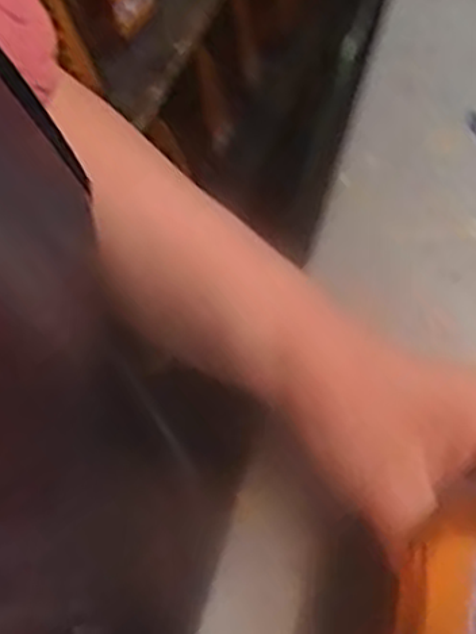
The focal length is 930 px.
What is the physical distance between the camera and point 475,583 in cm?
26.2

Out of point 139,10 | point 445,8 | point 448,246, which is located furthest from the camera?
point 139,10

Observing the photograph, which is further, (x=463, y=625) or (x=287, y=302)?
(x=287, y=302)

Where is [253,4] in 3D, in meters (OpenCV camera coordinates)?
(0.017, -0.330, 0.975)

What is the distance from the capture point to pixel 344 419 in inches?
13.26

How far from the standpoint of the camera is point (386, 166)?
52.2cm

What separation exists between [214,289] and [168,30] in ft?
1.25

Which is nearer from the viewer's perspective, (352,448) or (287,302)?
(352,448)

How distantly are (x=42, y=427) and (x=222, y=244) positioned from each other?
0.12 metres

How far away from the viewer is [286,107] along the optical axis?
3.492ft

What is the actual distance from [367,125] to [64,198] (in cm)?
24.2

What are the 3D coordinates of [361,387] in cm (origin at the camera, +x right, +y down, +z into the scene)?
(4.5, 2.6, 34.0)

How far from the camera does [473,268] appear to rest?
0.48 m

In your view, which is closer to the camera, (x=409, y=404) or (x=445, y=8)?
(x=409, y=404)

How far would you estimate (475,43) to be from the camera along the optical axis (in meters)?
0.58

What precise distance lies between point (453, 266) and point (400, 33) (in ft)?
0.63

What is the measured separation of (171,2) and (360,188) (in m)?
0.29

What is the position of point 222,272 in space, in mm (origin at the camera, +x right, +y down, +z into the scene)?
(-6, -18, 380)

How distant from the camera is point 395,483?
0.33 m

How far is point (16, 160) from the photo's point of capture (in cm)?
33.3

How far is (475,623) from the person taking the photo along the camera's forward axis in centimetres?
25.8

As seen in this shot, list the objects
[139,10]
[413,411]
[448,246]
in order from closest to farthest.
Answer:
[413,411]
[448,246]
[139,10]

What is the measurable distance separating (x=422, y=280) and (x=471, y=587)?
0.23 m
